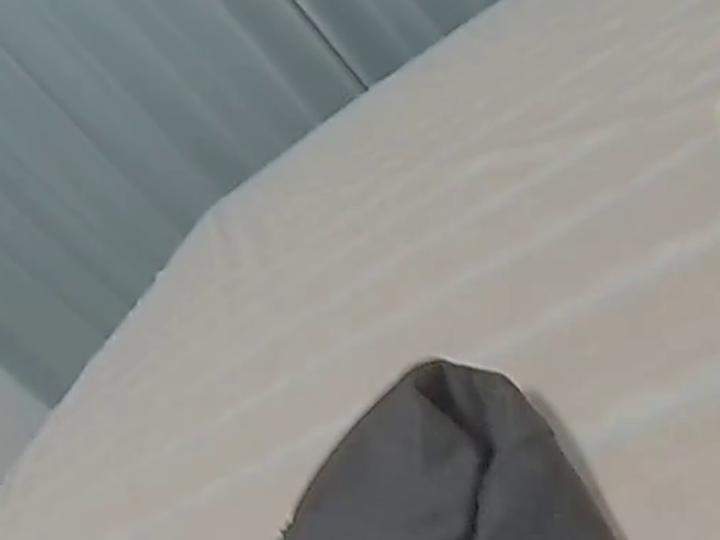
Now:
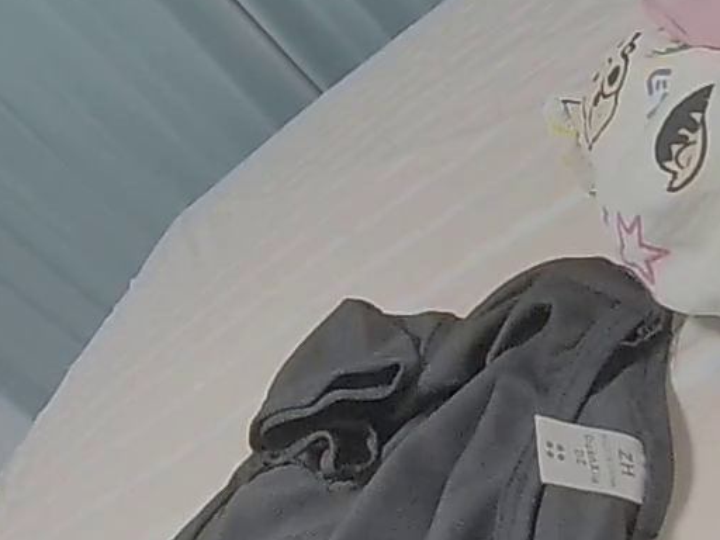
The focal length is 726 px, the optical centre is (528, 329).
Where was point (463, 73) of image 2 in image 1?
[547, 67]
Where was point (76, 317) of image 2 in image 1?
[98, 305]
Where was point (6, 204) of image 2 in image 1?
[32, 185]
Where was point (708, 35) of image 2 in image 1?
out of view
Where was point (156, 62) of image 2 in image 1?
[196, 46]
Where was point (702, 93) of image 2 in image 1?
out of view
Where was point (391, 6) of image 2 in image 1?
out of view
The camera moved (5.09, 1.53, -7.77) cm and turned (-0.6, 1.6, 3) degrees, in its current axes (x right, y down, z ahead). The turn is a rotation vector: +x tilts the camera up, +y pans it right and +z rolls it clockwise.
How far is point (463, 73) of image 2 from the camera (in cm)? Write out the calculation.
In image 1: (547, 67)
Lens distortion: too large to triangulate
Estimated depth ≈ 68.5 cm
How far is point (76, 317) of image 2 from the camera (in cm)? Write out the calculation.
In image 1: (98, 305)
Lens distortion: too large to triangulate
Estimated depth ≈ 198.6 cm
